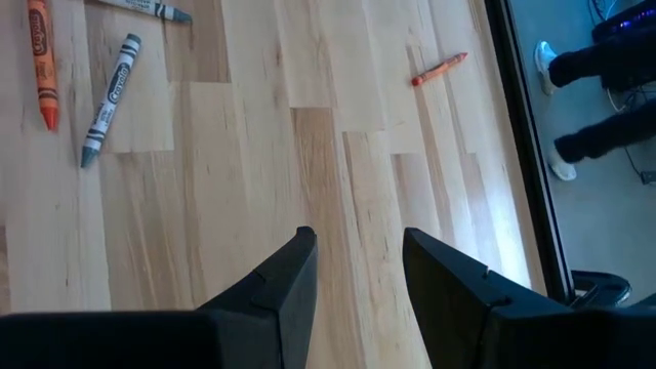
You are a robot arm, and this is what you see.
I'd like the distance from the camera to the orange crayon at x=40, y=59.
Roughly 7.6 inches from the viewpoint.
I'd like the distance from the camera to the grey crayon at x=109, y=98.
Roughly 8.1 inches from the viewpoint.
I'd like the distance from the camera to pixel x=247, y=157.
Roughly 9.7 inches from the viewpoint.
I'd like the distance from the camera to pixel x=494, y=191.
Roughly 14.2 inches from the viewpoint.
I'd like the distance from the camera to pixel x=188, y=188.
Roughly 8.9 inches from the viewpoint.
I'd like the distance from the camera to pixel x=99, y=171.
Roughly 8.0 inches from the viewpoint.
